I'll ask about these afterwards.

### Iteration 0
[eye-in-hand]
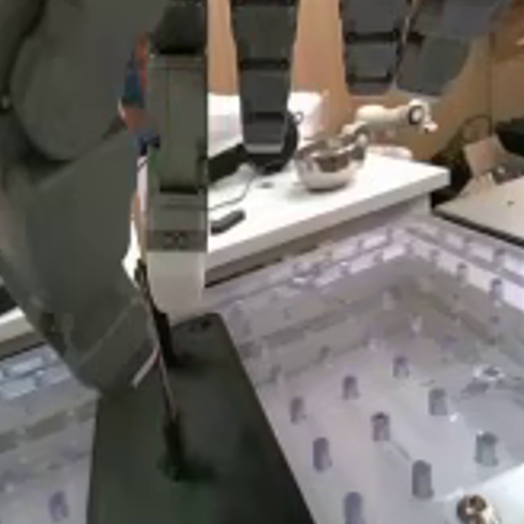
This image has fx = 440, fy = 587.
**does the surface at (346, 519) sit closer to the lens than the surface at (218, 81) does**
Yes.


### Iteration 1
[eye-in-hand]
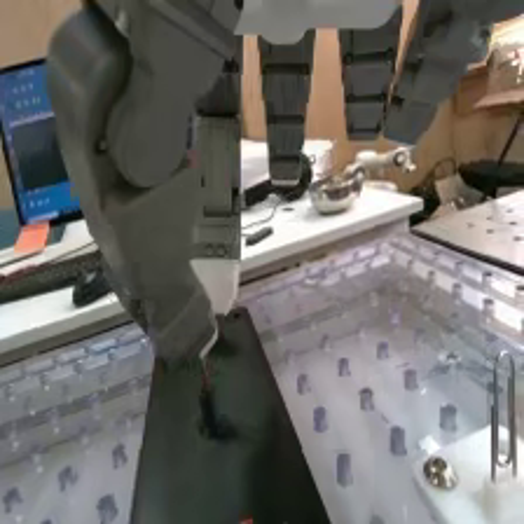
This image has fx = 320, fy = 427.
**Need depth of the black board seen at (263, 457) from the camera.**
Approximately 129 mm.

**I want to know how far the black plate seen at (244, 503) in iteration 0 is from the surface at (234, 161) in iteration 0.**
Roughly 794 mm.

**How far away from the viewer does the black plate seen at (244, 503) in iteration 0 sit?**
Around 137 mm.

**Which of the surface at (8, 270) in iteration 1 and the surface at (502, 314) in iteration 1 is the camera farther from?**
The farther one is the surface at (8, 270) in iteration 1.

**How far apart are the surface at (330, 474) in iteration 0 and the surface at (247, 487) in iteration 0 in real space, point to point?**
Roughly 31 mm in a straight line.

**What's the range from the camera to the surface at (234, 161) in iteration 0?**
Its depth is about 900 mm.

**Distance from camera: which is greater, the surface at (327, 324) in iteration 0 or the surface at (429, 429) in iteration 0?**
The surface at (327, 324) in iteration 0 is the farther one.

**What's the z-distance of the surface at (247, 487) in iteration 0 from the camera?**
Its depth is about 142 mm.

